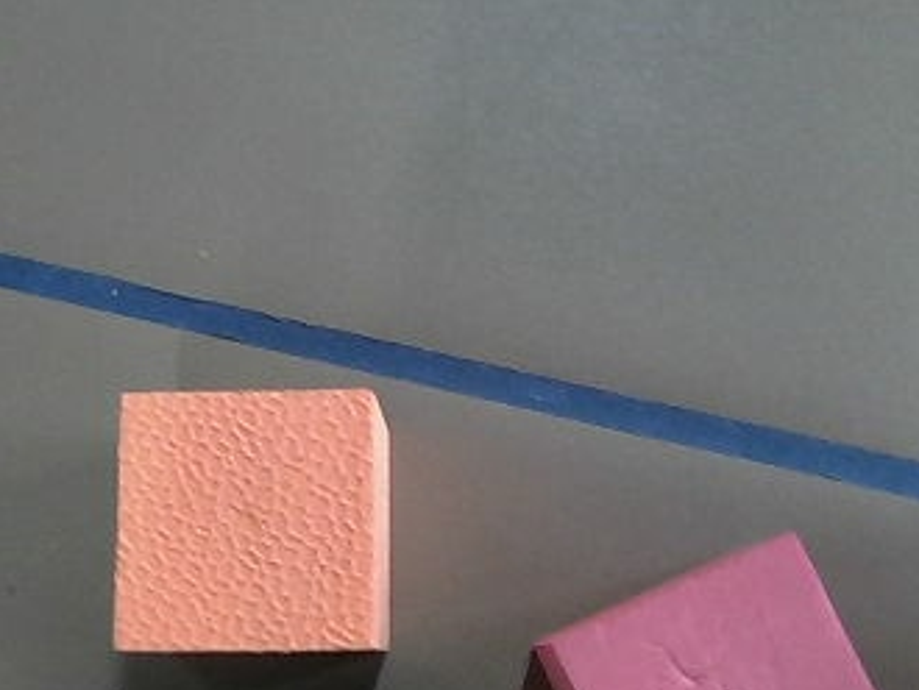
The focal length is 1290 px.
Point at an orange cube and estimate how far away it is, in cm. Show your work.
Pixel: (249, 491)
Edges: (252, 390), (252, 652)
Apparent span = 652 - 390 = 262 px
Real span ~ 6.0 cm
Depth = focal length * real span / apparent span = 1290 * 6.0 / 262 = 29.5 cm
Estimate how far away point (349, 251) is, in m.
0.361
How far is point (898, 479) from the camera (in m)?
0.343
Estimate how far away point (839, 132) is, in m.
0.355
